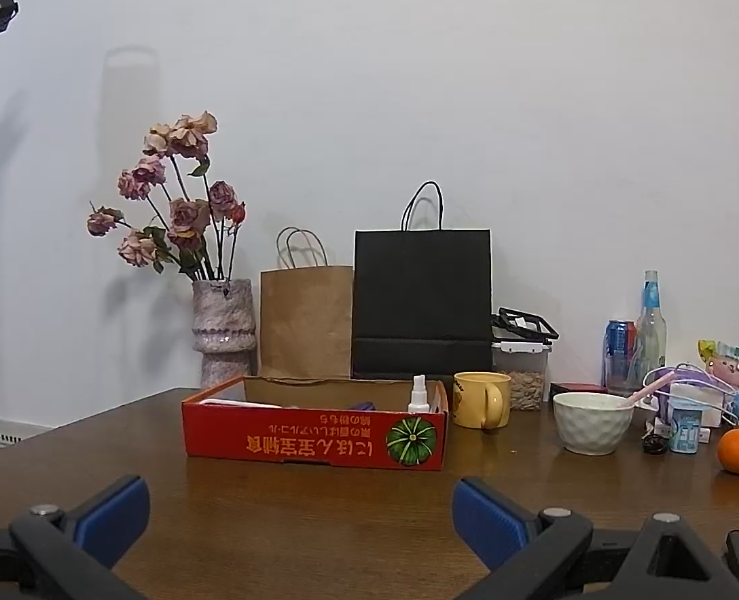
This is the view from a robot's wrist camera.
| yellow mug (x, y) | 482,398 |
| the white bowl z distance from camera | 23.4 inches. |
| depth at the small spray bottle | 25.4 inches. |
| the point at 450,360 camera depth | 35.2 inches. |
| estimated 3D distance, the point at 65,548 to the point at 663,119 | 46.9 inches. |
